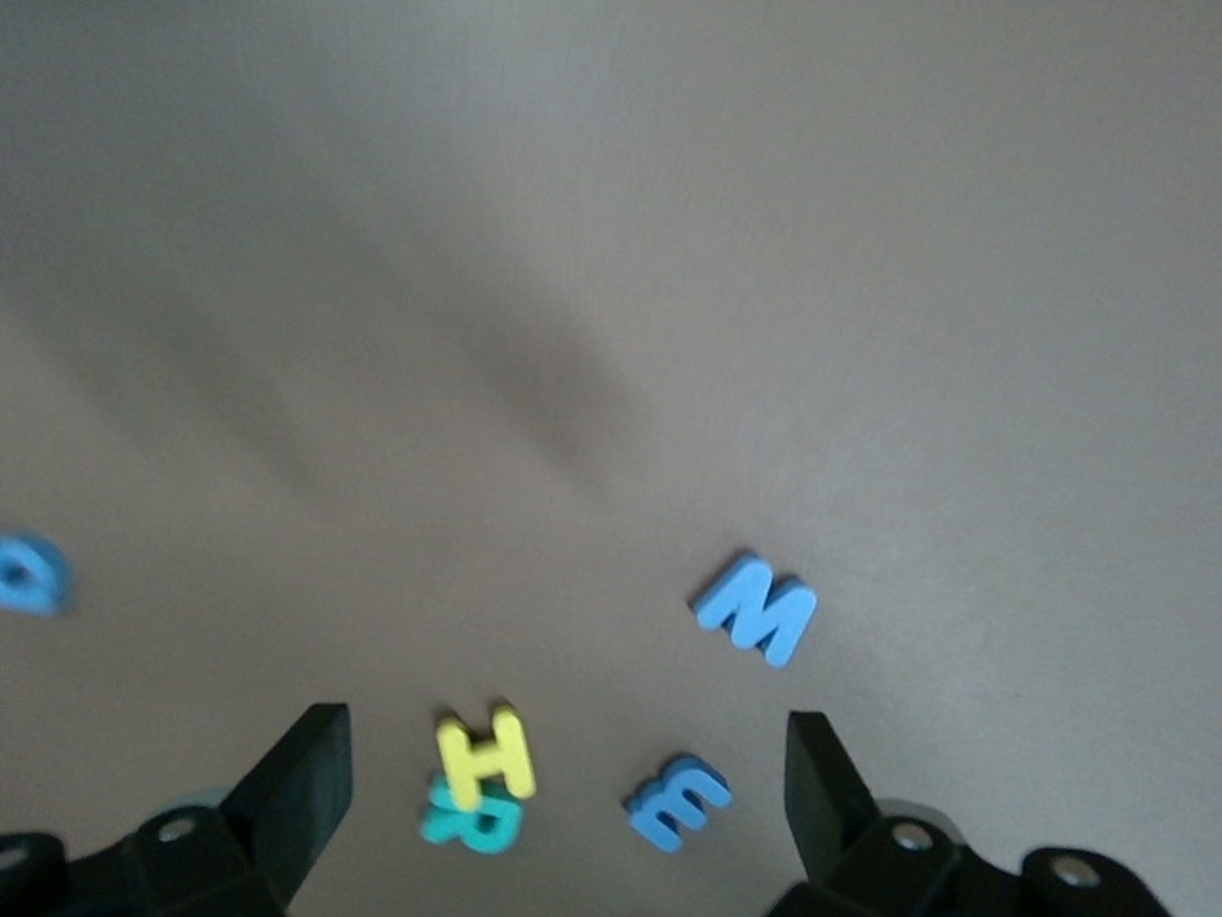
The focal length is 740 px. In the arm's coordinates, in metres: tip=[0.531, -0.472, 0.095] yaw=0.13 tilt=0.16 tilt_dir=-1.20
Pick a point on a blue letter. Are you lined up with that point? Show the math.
Blue letter: at (766, 619)
Spot straight below the gripper: (576, 574)
Offset right in the image ~ 0.066 m
Offset up in the image ~ -0.018 m
Image right, in the arm's axes = (cos(yaw), sin(yaw)) = (cos(0.13), sin(0.13)) = (0.992, 0.130)
Image up, in the arm's axes = (-sin(yaw), cos(yaw)) = (-0.130, 0.992)
Move = offset right * image right + offset up * image up = 0.066 * (0.992, 0.130) + (-0.018) * (-0.130, 0.992) = (0.068, -0.009) m
Target = tip + move = (0.531, -0.472) + (0.068, -0.009) = (0.599, -0.481) m
Distance to move = sqrt(0.068**2 + (-0.009)**2) = 0.069 m
Lined up (within 0.02 m)? 0.069 >= 0.02, so no
